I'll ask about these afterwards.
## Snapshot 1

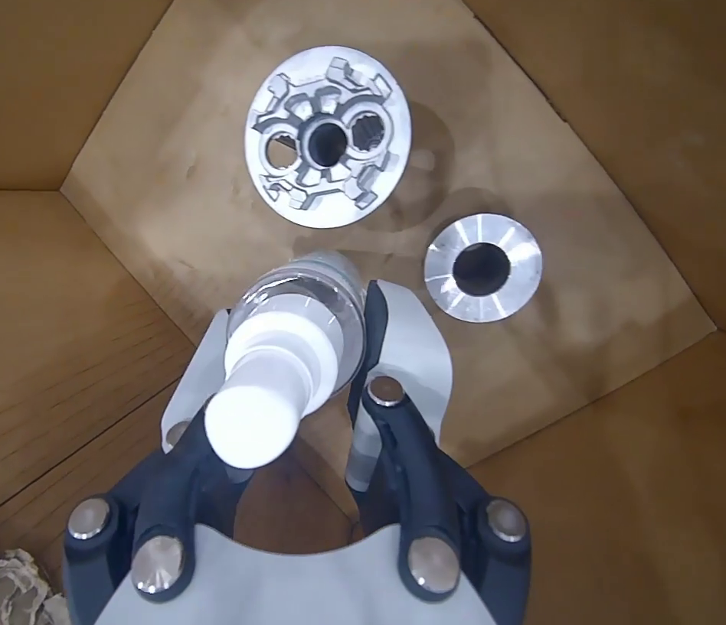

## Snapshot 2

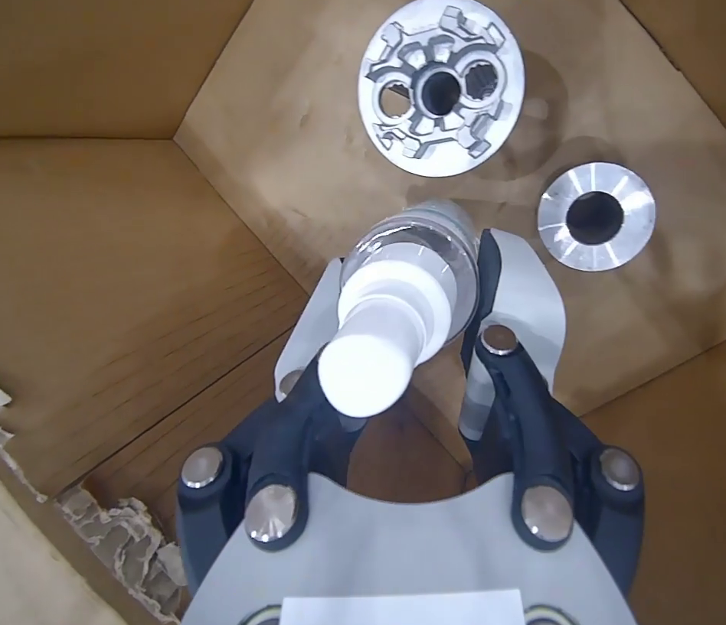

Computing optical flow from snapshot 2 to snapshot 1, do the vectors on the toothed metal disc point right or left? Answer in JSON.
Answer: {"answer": "left"}
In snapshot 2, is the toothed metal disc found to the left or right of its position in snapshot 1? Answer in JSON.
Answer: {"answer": "right"}
